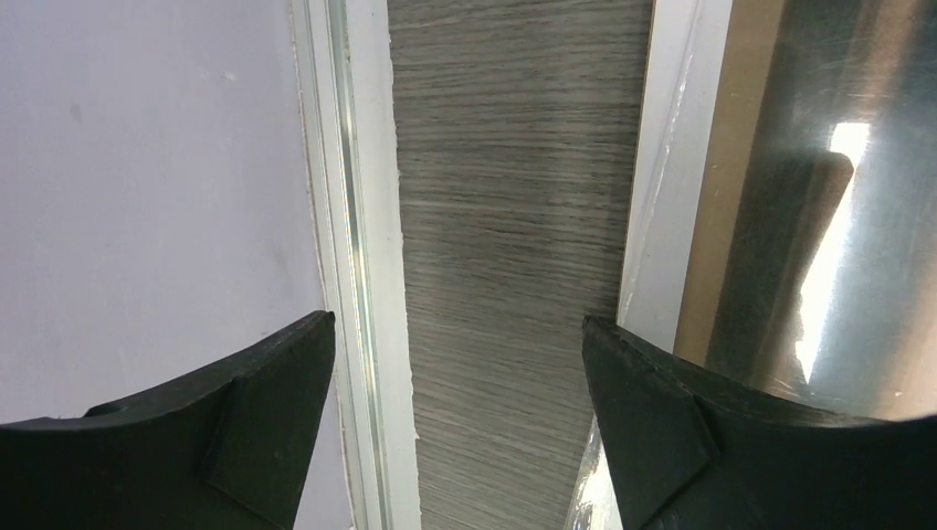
How much more must the gripper move forward for its fingers to be level with the white wall rail at pixel (353,222), in inches?
=> 2.3 in in the pointing direction.
Sideways adjustment for the white wall rail at pixel (353,222), in inches?
=> I'd say 1.8 in to the left.
